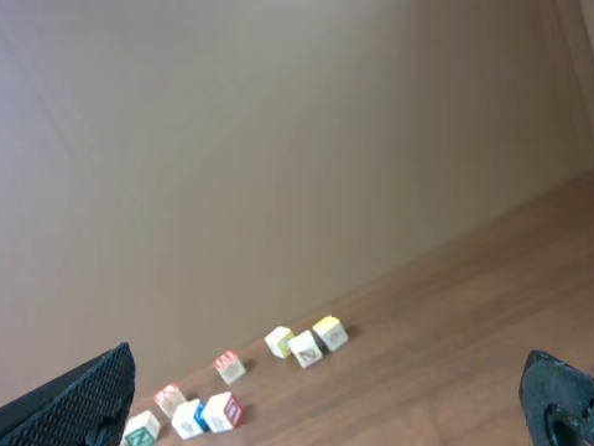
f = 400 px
Of the spot at (578, 366) and the spot at (123, 145), the one with the larger depth is the spot at (123, 145).
The spot at (258, 105) and the spot at (123, 145) are 199mm apart.
The spot at (95, 264) appears at a camera distance of 623mm.
The distance from the spot at (578, 366) to the spot at (582, 103) is 482mm.
Looking through the camera, the spot at (582, 103) is about 608mm away.
The camera's distance to the spot at (27, 288) comes out to 625mm.
